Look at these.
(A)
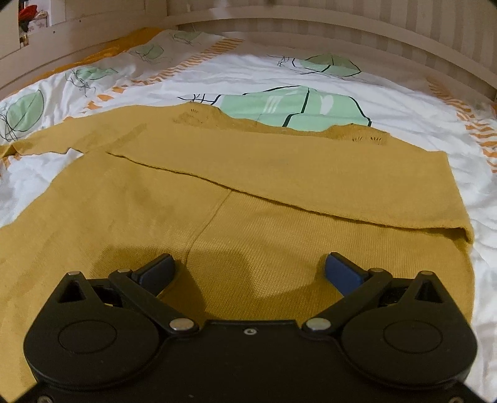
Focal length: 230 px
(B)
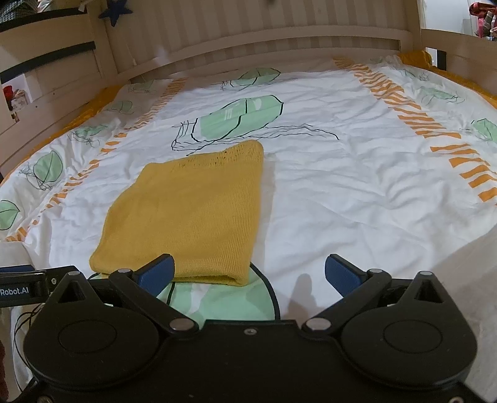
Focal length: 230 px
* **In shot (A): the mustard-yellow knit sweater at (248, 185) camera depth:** 6.9 inches.
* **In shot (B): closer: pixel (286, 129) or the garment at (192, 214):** The garment at (192, 214).
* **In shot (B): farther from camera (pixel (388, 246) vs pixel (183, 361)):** Pixel (388, 246).
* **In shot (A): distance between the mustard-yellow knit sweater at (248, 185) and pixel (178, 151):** 3.5 inches.
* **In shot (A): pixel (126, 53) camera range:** 23.2 inches.
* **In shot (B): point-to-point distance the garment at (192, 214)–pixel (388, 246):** 7.7 inches.
